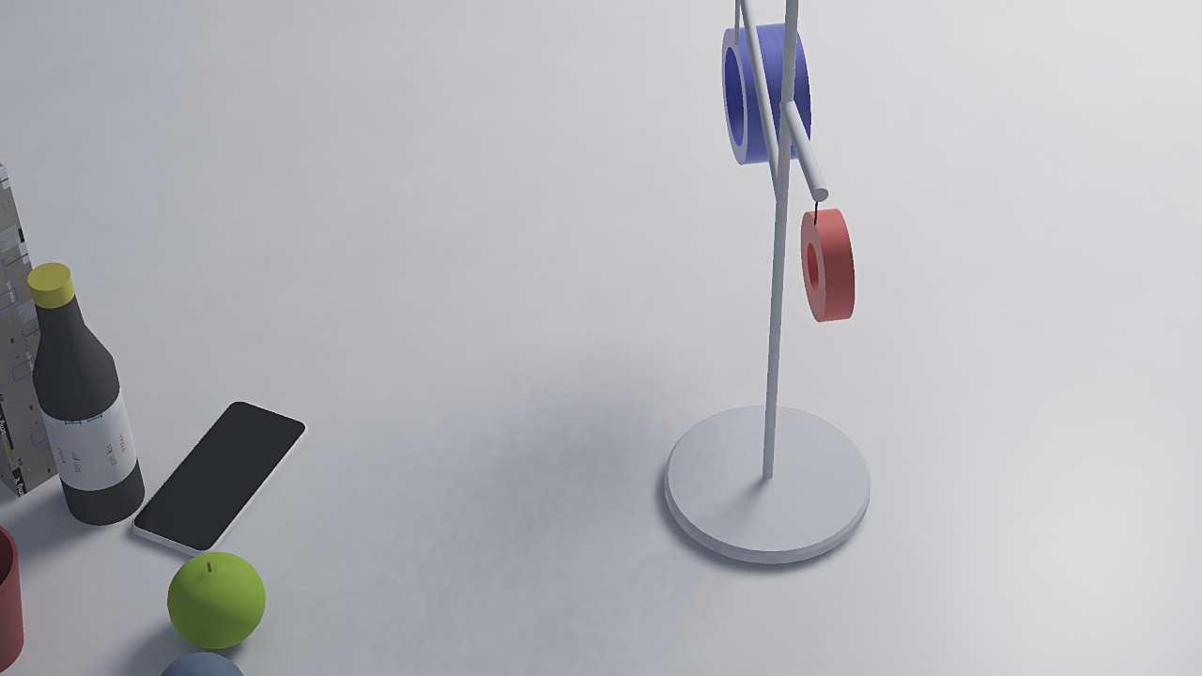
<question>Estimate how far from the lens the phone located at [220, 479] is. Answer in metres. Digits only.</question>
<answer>1.69</answer>
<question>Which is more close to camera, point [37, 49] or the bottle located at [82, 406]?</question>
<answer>bottle located at [82, 406]</answer>
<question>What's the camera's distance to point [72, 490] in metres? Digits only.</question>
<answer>1.64</answer>
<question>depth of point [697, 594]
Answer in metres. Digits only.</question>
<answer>1.61</answer>
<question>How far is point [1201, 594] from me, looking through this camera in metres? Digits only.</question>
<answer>1.60</answer>
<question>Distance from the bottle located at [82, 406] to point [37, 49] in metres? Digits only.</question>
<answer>0.66</answer>
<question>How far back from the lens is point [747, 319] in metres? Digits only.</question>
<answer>1.82</answer>
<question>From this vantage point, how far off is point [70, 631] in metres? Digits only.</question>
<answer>1.59</answer>
